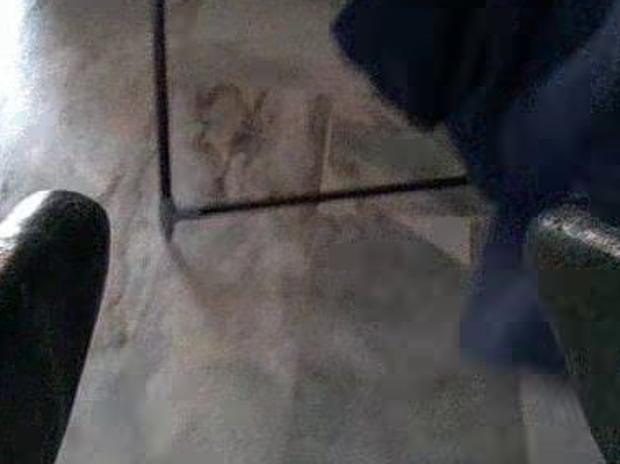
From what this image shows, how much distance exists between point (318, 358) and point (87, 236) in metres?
0.78

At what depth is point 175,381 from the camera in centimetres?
79.9

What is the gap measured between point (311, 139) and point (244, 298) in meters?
0.34

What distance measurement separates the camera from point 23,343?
6.9 centimetres

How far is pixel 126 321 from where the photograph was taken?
833 mm

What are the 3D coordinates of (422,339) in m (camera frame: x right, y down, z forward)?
(0.150, 0.142, 0.906)

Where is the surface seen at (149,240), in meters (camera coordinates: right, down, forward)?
(-0.222, 0.012, 0.913)

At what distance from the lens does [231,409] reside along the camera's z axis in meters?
0.79

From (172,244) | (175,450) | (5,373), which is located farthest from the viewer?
(172,244)

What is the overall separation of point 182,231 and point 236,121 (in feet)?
0.83

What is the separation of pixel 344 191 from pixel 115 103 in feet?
1.33

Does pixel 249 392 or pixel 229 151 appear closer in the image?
pixel 249 392

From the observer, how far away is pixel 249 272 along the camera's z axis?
91.4 cm

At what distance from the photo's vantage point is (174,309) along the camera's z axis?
0.86 metres

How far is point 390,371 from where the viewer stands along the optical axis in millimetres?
865

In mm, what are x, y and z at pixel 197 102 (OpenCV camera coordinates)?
(-192, -221, 1110)

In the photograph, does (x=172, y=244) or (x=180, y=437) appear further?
(x=172, y=244)

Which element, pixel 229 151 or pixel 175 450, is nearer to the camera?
pixel 175 450

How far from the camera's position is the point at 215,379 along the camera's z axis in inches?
31.90

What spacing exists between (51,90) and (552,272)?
1.09 meters

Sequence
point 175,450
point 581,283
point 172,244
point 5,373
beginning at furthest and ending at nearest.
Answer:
1. point 172,244
2. point 175,450
3. point 581,283
4. point 5,373

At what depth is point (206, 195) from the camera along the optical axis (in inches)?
38.78

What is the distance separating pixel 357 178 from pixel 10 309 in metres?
1.01
